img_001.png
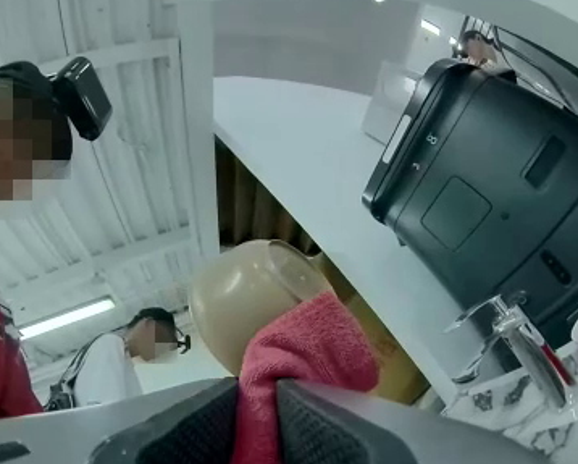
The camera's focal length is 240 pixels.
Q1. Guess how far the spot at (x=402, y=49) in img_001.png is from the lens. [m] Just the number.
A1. 3.52

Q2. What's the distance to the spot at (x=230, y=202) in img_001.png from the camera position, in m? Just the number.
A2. 2.46

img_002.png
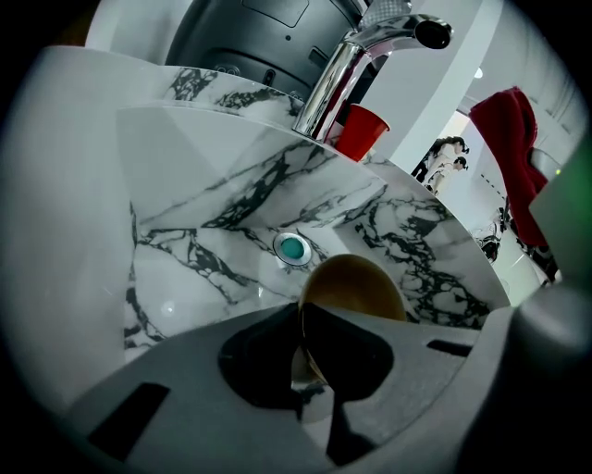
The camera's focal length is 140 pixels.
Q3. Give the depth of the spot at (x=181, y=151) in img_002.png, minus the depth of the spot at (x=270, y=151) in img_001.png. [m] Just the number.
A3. -1.31

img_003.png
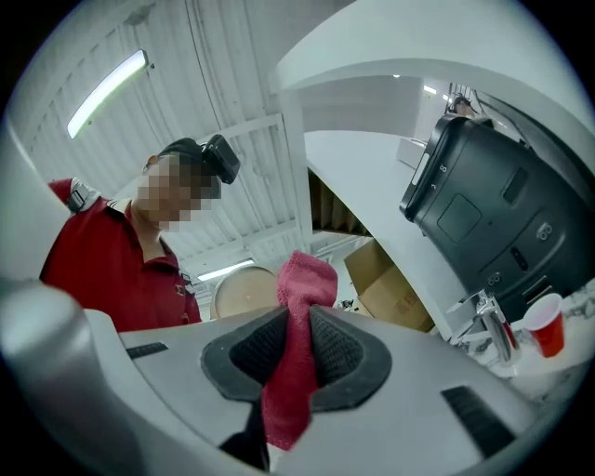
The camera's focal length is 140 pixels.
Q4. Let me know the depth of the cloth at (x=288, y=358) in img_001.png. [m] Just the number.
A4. 0.10

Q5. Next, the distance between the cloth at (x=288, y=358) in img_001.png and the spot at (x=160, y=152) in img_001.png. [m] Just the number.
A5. 2.15

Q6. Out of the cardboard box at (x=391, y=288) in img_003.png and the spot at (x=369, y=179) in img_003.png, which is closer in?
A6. cardboard box at (x=391, y=288) in img_003.png

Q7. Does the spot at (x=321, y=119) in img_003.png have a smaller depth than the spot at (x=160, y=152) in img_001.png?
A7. no

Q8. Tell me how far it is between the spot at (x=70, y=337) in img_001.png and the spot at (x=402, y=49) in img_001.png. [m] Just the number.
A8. 6.79

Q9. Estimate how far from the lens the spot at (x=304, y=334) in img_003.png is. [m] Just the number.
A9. 0.10

